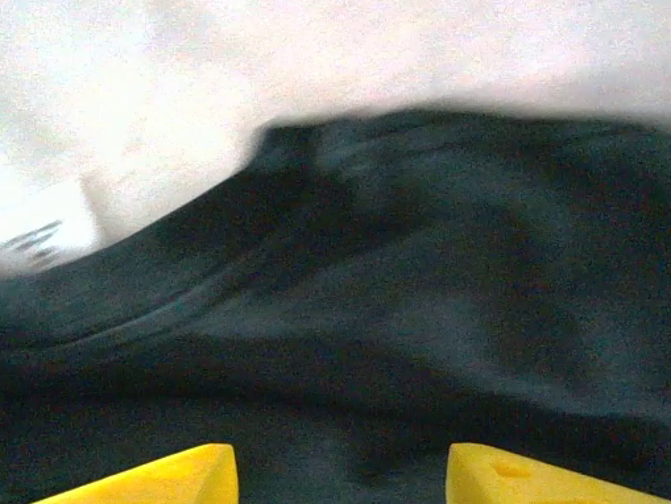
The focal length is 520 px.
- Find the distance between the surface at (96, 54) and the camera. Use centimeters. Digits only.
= 13.6
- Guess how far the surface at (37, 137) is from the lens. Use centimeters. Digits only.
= 13.8
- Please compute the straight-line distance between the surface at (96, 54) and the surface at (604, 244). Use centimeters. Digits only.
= 15.3
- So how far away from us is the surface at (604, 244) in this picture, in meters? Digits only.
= 0.155
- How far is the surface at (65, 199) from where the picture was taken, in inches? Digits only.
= 5.6
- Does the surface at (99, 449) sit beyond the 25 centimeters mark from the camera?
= No
